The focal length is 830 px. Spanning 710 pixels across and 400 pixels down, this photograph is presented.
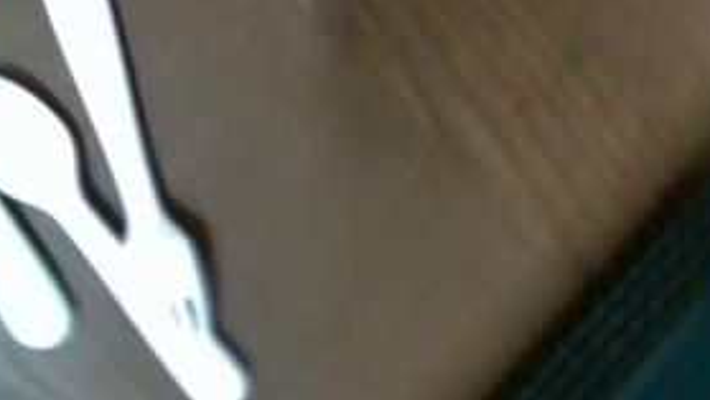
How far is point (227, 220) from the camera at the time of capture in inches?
13.25

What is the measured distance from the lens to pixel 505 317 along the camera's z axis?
1.217 ft

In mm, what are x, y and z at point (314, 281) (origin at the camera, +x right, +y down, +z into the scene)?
(-17, 34, 348)

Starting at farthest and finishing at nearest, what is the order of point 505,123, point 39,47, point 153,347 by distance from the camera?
point 505,123, point 153,347, point 39,47

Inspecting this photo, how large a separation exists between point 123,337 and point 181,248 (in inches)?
1.84

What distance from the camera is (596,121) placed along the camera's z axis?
0.371 metres

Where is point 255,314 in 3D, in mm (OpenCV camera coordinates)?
(-40, 47, 344)

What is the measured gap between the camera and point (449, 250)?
0.361 meters

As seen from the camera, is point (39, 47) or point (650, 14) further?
point (650, 14)

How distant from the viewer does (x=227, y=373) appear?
13.22 inches

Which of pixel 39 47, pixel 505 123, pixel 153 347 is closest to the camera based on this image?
pixel 39 47

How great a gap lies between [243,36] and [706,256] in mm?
201

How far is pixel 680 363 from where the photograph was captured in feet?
1.273

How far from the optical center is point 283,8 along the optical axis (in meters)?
0.332

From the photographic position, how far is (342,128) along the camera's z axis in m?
0.344

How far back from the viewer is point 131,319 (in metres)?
0.331

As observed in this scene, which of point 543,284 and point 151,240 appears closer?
point 151,240

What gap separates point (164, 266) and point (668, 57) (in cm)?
24.3

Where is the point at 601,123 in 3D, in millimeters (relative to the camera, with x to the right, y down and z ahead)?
(113, -35, 372)

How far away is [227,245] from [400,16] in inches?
4.67

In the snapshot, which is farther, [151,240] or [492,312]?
[492,312]

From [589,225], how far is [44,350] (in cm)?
23.7

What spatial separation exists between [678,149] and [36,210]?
282mm
